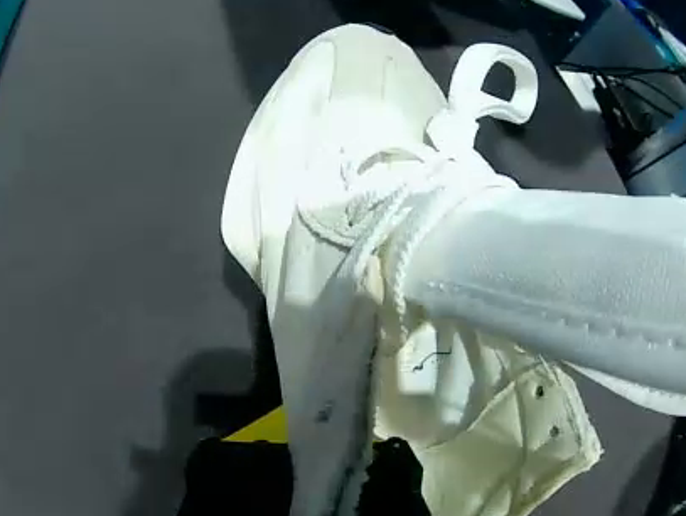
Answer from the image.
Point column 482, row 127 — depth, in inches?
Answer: 10.3 inches
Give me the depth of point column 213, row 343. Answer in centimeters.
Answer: 19.0 centimeters
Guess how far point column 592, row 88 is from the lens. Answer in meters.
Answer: 0.660 meters
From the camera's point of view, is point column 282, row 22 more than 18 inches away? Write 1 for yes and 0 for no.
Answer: 0
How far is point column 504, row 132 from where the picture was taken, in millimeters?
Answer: 266 millimeters
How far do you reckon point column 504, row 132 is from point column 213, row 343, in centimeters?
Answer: 27.2 centimeters
